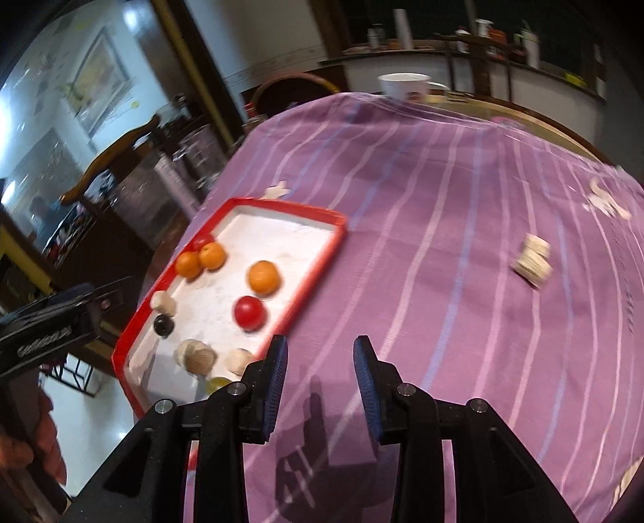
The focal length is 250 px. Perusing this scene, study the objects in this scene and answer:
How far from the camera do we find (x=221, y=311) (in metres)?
0.257

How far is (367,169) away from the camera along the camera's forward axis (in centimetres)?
32.6

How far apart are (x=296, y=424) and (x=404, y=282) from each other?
155 millimetres

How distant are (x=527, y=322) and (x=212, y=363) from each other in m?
0.297

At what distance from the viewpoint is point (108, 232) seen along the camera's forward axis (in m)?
0.479

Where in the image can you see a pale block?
(532, 262)

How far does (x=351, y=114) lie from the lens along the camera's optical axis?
1.333 feet

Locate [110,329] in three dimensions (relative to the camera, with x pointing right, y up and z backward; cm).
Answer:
(-100.6, -25.4, -86.0)

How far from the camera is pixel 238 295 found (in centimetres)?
26.3

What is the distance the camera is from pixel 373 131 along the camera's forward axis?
1.317 ft

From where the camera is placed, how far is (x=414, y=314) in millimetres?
196

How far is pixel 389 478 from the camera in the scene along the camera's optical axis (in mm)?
127

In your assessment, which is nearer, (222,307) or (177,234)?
(222,307)

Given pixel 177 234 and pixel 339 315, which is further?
pixel 177 234

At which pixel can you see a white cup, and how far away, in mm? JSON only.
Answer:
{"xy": [405, 85], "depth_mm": 336}

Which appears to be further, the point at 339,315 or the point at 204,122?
the point at 204,122

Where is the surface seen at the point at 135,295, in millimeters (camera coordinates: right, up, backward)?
(-127, -13, -137)

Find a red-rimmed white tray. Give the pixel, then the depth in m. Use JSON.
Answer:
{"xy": [326, 250], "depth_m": 0.227}

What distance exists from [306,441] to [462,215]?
273 mm

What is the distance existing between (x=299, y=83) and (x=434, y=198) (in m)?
1.579

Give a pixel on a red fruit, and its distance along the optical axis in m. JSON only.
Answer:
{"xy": [250, 313], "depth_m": 0.216}
